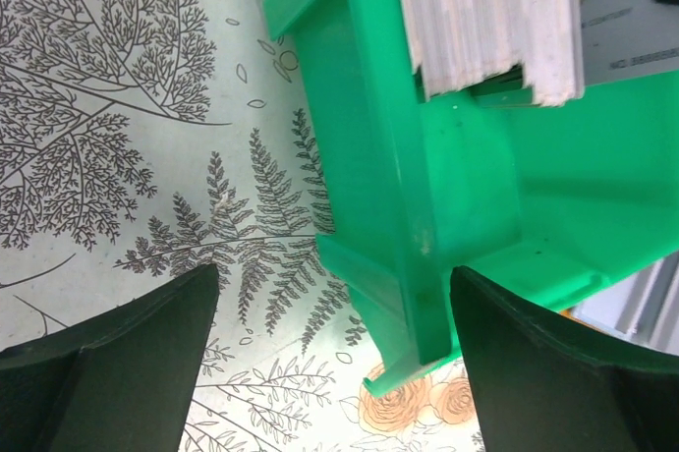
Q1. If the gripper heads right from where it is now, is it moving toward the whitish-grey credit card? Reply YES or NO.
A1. YES.

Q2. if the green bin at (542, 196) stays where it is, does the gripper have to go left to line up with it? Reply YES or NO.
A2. NO.

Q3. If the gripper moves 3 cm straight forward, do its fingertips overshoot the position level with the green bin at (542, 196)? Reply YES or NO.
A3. NO.

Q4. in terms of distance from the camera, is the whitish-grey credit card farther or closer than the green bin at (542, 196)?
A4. Closer.

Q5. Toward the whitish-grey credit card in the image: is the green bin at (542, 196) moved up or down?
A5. Up.

